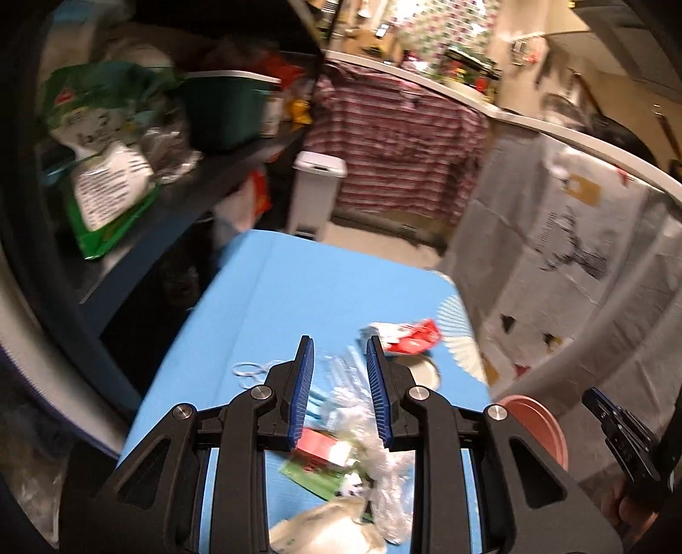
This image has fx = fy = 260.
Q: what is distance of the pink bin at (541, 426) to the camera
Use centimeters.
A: 36.4 cm
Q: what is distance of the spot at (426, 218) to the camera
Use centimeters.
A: 131.3 cm
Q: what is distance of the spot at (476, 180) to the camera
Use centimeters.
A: 105.2 cm
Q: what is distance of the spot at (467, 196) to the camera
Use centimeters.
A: 111.1 cm
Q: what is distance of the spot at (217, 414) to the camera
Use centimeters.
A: 7.0 cm
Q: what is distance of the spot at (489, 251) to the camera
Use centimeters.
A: 86.0 cm
